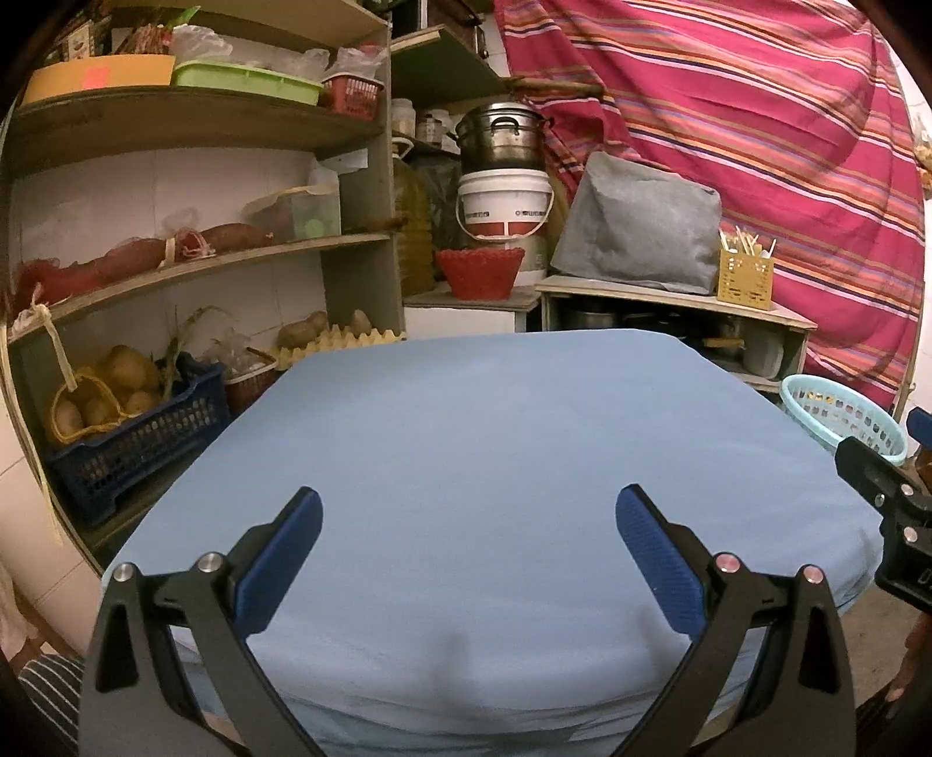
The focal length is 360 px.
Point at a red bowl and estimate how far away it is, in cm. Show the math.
Location: (487, 272)
Edge pixels: (444, 273), (516, 273)
Size in the image = 516 - 444 = 72 px
Actual size ~ 18.3 cm
Distance from the camera = focal length * actual size / size in the image = 360 * 18.3 / 72 = 91.5 cm
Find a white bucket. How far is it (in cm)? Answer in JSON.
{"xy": [506, 203], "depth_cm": 96.5}
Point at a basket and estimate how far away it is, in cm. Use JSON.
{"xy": [192, 408], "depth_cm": 43.5}
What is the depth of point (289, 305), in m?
0.87
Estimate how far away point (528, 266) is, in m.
1.06
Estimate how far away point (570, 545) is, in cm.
22.0
